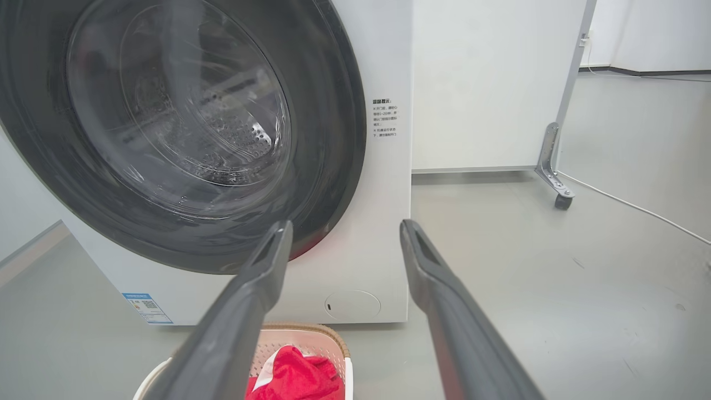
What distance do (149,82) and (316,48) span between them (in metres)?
0.256

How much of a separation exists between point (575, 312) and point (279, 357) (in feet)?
1.983

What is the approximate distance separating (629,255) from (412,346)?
629 mm

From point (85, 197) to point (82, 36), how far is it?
0.227 metres

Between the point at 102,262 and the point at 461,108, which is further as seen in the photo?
the point at 461,108

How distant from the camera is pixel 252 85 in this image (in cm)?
36.0

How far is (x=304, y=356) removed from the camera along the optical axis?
1.477ft

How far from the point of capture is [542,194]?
3.171ft

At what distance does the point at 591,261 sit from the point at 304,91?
790 mm

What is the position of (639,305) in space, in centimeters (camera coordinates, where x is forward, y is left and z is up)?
(56.1, -60.9, -17.9)

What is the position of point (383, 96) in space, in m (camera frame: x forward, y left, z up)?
(0.319, -0.033, 0.146)

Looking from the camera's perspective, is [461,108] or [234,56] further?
[461,108]

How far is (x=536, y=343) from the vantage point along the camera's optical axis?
52.1 cm

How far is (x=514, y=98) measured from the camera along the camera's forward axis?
839mm

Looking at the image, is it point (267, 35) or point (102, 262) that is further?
point (102, 262)

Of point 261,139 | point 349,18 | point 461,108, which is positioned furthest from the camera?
point 461,108

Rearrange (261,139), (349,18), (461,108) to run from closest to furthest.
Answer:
(349,18) < (261,139) < (461,108)

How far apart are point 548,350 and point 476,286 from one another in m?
0.184

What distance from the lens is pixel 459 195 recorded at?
102.4cm

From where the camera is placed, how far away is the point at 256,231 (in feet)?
1.385

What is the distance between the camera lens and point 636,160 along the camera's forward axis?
1068 mm

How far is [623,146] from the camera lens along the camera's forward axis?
1179 millimetres

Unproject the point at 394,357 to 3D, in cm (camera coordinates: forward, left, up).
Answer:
(52.7, -7.5, -26.2)
